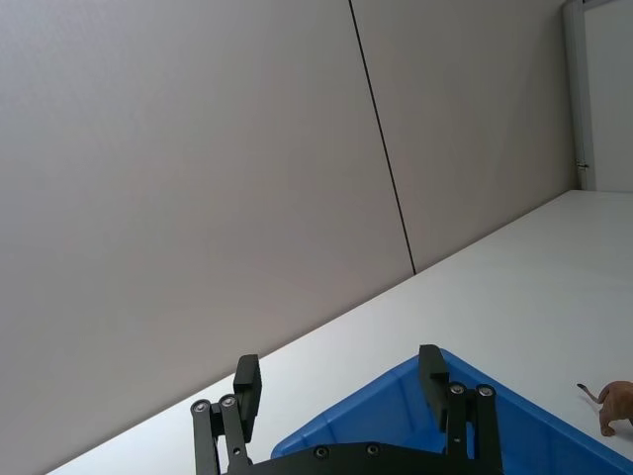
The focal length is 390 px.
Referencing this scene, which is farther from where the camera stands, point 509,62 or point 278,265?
point 509,62

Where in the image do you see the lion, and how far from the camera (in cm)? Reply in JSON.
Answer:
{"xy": [616, 403], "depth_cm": 29.3}

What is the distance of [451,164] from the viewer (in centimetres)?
64.8

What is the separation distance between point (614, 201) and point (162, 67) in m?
0.763

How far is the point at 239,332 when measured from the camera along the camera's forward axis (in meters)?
0.522

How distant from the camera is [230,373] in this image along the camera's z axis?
52.4 centimetres

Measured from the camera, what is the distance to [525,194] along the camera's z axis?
74.0 centimetres

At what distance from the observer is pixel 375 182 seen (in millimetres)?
589

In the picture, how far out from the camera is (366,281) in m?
0.609

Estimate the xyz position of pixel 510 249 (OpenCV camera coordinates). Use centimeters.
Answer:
(31.8, 3.0, 64.1)

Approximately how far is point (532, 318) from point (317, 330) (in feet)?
0.925

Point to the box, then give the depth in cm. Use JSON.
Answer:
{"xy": [515, 421], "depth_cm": 28.2}

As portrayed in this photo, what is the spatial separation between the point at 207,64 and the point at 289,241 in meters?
0.244

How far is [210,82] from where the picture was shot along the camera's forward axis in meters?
0.465

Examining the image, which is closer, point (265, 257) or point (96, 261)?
point (96, 261)

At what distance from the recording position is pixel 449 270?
0.628m

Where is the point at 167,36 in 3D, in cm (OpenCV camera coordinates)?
(-17.0, -22.1, 43.8)

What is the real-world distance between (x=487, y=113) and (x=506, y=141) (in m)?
0.070

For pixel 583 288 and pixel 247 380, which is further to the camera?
pixel 583 288
